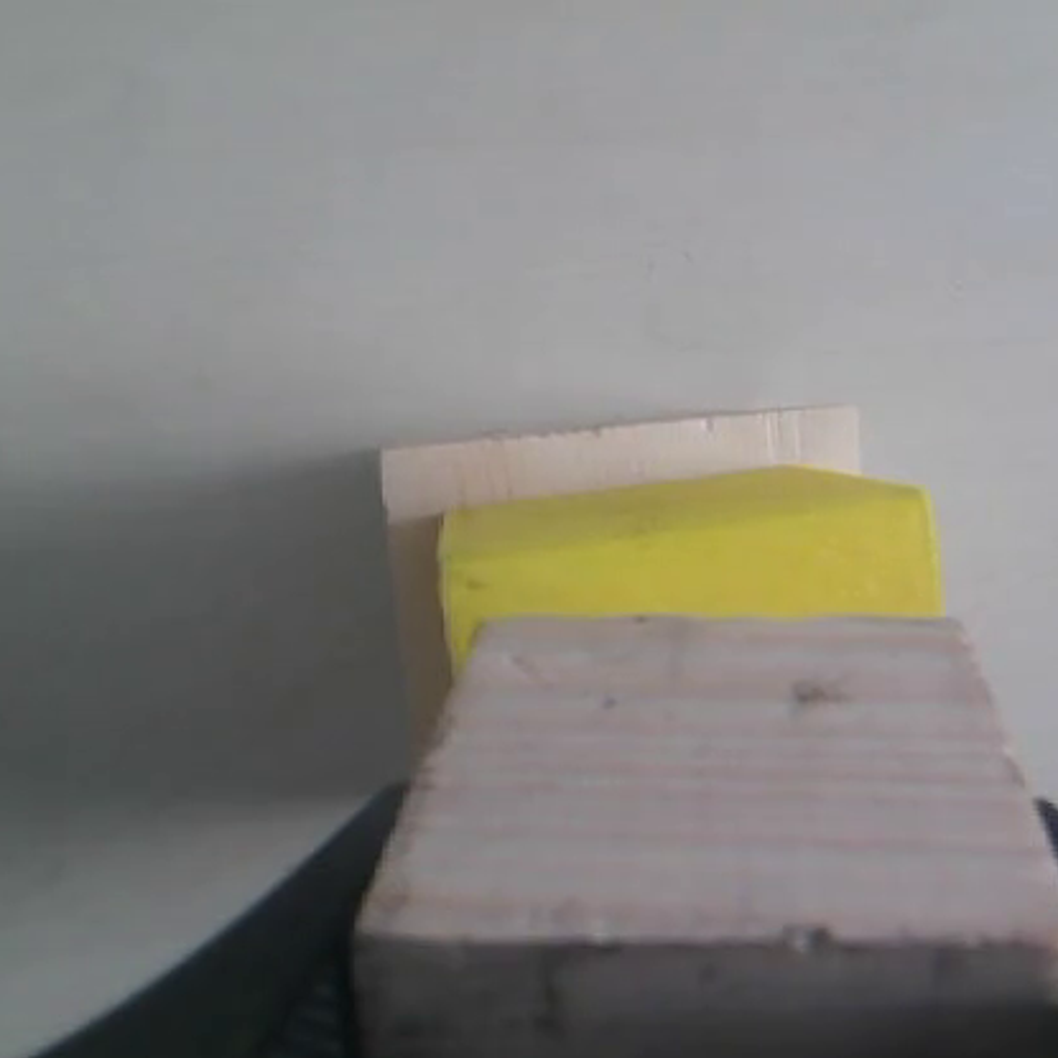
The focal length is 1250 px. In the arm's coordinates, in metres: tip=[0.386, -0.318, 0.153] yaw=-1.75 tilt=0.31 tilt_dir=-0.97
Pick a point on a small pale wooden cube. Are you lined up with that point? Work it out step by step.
Small pale wooden cube: at (725, 939)
Going straight down, the gripper lands at: (559, 584)
Offset right in the picture ~ -0.010 m (measured parallel to the ground, though from here the point appears right of the landing spot)
Offset up in the picture ~ 0.014 m (measured parallel to the ground, though from here the point appears below the landing spot)
Picture right, in the arm's axes = (cos(yaw), sin(yaw)) = (cos(-1.75), sin(-1.75)) = (-0.178, -0.984)
Picture up, in the arm's axes = (-sin(yaw), cos(yaw)) = (0.984, -0.178)
Move = offset right * picture right + offset up * picture up = -0.010 * (-0.178, -0.984) + 0.014 * (0.984, -0.178) = (0.016, 0.007) m
Goal = tip + move = (0.386, -0.318) + (0.016, 0.007) = (0.402, -0.311) m
Distance to move = sqrt(0.016**2 + 0.007**2) = 0.017 m
Lined up (within 0.02 m)? 0.017 < 0.02, so yes
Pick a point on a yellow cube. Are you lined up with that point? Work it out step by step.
Yellow cube: at (781, 541)
Going straight down, the gripper lands at: (559, 584)
Offset right in the picture ~ 0.014 m
Offset up in the picture ~ 0.028 m
Picture right, in the arm's axes = (cos(yaw), sin(yaw)) = (cos(-1.75), sin(-1.75)) = (-0.178, -0.984)
Picture up, in the arm's axes = (-sin(yaw), cos(yaw)) = (0.984, -0.178)
Move = offset right * picture right + offset up * picture up = 0.014 * (-0.178, -0.984) + 0.028 * (0.984, -0.178) = (0.025, -0.019) m
Goal = tip + move = (0.386, -0.318) + (0.025, -0.019) = (0.411, -0.337) m
Distance to move = sqrt(0.025**2 + (-0.019)**2) = 0.031 m
Lined up (within 0.02 m)? 0.031 >= 0.02, so no
